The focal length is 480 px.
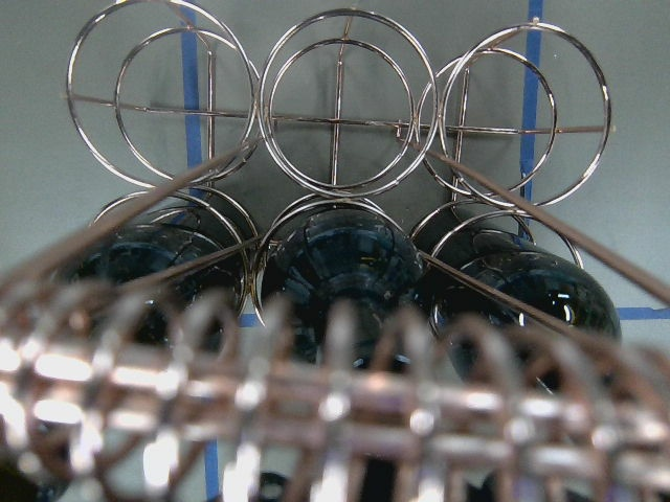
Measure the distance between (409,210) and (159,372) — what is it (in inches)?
11.38

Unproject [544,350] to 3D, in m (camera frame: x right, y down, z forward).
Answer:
(0.062, 0.031, 0.147)

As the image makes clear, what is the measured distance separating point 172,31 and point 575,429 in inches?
12.91

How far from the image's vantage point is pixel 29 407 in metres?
0.077

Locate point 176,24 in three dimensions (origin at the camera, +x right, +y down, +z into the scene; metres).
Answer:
(-0.110, -0.150, 0.322)

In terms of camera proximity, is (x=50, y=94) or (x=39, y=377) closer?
(x=39, y=377)

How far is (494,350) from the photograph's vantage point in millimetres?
134

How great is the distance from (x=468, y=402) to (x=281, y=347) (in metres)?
0.089

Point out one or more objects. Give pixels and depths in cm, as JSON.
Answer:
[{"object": "blurred handle", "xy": [314, 409], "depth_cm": 7.6}]

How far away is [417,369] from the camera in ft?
0.401

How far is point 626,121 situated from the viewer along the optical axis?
34.9cm

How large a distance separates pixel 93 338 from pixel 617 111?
36.7 centimetres

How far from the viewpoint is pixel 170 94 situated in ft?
1.085

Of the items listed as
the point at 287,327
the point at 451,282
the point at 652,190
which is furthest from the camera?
the point at 652,190

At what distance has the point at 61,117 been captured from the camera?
12.99 inches

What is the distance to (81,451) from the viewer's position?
79mm

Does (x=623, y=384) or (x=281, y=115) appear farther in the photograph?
(x=281, y=115)

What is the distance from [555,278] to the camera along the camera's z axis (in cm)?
19.7
